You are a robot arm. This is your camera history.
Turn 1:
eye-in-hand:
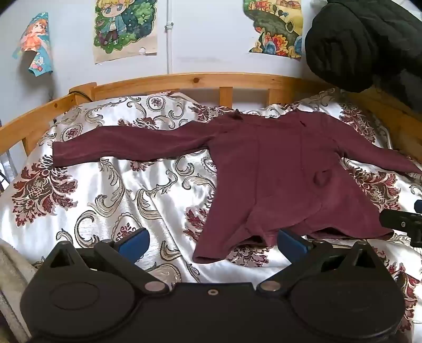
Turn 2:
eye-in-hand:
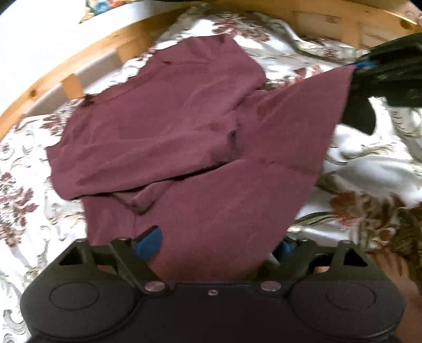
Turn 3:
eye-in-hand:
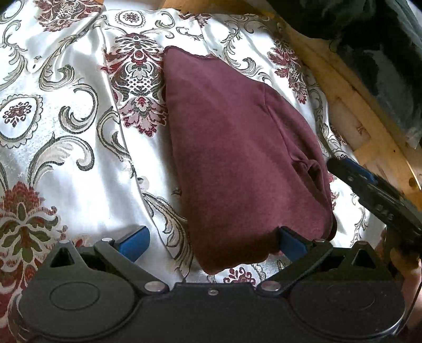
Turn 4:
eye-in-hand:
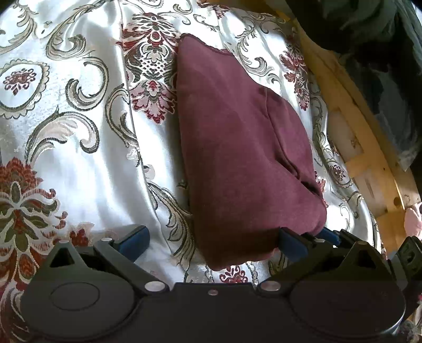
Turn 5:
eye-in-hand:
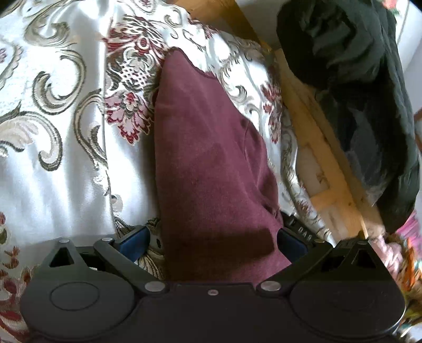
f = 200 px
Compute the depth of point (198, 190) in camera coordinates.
Approximately 15.1 cm
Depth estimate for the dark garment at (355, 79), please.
Approximately 31.5 cm
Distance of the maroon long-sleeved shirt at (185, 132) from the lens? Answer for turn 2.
Approximately 25.4 cm
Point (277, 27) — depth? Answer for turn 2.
Approximately 37.3 cm
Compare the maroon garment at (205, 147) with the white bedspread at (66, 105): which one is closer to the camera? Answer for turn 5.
The white bedspread
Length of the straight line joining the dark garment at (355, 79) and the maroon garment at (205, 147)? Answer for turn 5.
Approximately 40.6 cm
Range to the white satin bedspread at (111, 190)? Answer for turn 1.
Approximately 35.4 cm
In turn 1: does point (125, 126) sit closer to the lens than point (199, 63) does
Yes
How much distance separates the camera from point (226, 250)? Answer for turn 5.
Approximately 13.6 cm
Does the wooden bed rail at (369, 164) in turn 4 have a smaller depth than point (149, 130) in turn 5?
No
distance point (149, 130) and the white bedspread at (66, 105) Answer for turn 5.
Approximately 9.7 cm
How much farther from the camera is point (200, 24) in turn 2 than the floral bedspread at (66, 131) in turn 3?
24.1 cm
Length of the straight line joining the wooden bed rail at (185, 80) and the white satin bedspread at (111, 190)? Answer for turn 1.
Approximately 49.7 cm
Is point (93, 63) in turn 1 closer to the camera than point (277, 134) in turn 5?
No
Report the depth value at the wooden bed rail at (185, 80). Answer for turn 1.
Approximately 65.7 cm
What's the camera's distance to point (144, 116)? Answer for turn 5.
Approximately 19.3 cm
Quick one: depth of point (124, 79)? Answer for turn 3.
Approximately 21.3 cm
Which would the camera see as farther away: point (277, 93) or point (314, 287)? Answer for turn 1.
Point (277, 93)
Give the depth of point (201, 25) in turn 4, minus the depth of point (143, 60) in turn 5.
9.9 cm
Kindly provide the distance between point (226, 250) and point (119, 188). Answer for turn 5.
Approximately 9.4 cm
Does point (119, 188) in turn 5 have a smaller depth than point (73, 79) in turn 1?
Yes
